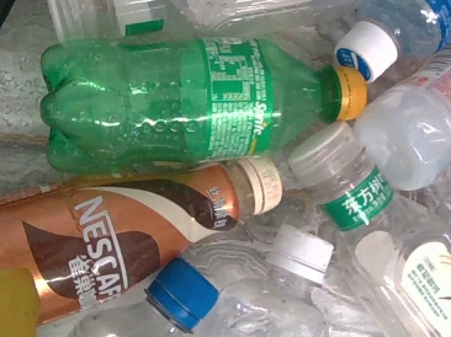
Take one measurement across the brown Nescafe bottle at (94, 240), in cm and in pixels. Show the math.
Physical span: about 5.2 cm
Opposite edges: (81, 182), (107, 299)
Span in the image = sqrt((107 - 81)^2 + (299 - 182)^2) = 120 px
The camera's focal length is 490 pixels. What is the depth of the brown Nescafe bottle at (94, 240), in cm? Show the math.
Depth = focal length * physical span / span in the image = 490 * 5.2 / 120 = 21.2 cm
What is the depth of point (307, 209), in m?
0.292
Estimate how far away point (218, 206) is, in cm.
23.7
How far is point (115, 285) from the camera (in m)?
0.206
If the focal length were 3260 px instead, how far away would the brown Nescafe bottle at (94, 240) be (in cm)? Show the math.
Depth = focal length * physical span / span in the image = 3260 * 5.2 / 120 = 141.3 cm
